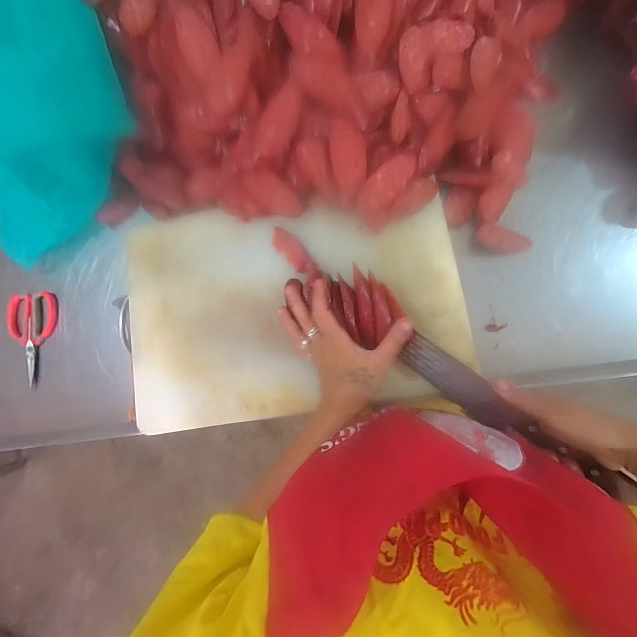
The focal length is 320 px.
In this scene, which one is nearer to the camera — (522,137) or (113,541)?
(522,137)

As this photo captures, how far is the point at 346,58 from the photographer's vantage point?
1.140 ft

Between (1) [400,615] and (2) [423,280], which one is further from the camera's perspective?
(2) [423,280]

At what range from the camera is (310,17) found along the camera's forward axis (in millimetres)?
322

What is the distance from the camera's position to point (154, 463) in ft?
4.484

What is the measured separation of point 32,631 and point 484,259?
240.2 cm

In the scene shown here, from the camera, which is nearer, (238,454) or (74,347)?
(74,347)

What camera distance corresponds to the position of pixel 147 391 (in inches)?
17.26

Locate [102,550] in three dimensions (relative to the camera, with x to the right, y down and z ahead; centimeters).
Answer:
(-93.6, 100.3, 140.1)

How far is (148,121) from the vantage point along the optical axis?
1.386 ft

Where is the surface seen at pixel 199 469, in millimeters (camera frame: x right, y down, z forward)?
(-489, 621, 1334)

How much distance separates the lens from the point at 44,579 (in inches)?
60.50

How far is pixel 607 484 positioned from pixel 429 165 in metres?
0.389

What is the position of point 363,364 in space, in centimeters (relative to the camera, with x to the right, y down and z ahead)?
(4.7, 4.8, 33.8)

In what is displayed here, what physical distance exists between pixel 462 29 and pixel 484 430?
0.430m

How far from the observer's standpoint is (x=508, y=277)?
41.3cm

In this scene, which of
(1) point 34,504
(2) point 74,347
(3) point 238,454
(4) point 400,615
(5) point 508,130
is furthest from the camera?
(1) point 34,504

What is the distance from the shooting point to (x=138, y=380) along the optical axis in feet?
1.455

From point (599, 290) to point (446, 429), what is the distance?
291 millimetres

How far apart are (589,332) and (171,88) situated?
0.589m

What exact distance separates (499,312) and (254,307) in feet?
1.034

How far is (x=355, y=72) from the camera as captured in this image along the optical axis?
13.95 inches

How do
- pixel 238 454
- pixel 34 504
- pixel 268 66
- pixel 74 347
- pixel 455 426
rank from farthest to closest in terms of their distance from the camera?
pixel 34 504
pixel 238 454
pixel 74 347
pixel 268 66
pixel 455 426
